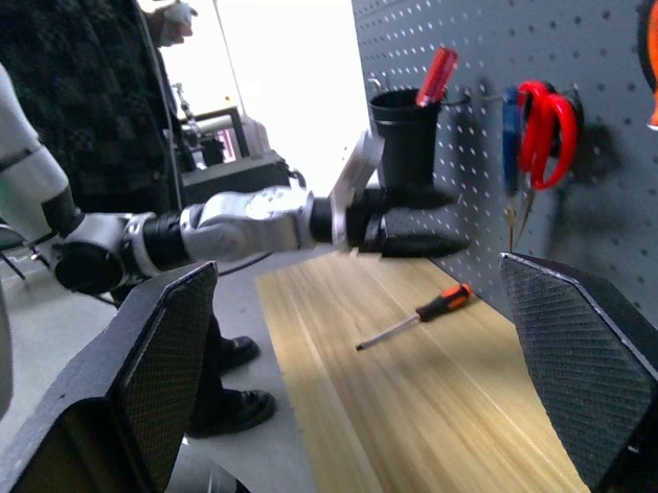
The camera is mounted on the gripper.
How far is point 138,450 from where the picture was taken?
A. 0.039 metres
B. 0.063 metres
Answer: B.
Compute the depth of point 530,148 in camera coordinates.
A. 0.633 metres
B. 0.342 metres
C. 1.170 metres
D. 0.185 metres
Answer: B.
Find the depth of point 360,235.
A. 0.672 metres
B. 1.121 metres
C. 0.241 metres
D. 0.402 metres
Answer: D.
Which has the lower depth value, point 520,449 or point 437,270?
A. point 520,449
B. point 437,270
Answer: A.
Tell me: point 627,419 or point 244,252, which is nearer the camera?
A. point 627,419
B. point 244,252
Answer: A.
